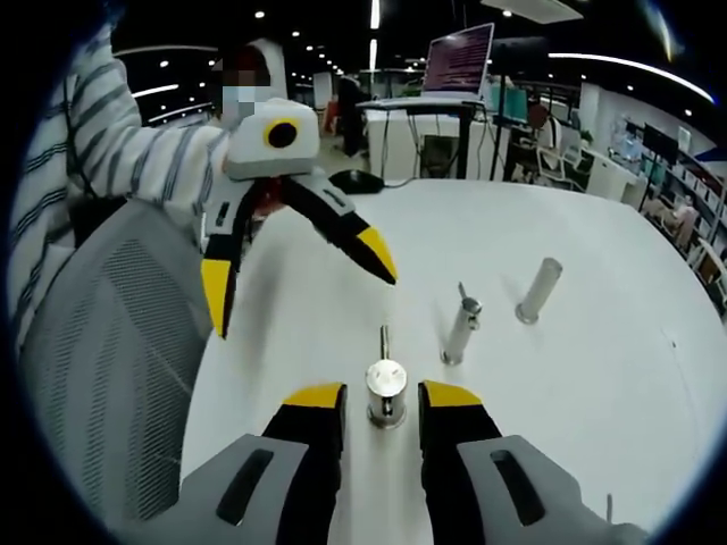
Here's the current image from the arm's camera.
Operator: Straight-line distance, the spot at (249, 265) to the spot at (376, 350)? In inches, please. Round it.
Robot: roughly 8 in
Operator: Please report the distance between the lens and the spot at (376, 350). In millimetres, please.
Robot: roughly 187 mm
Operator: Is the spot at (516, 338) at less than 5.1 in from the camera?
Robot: no
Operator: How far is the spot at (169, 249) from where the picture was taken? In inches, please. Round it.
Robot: roughly 7 in
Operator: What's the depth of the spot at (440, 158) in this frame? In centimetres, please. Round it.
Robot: roughly 194 cm
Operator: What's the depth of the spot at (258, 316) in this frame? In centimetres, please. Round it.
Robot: roughly 22 cm
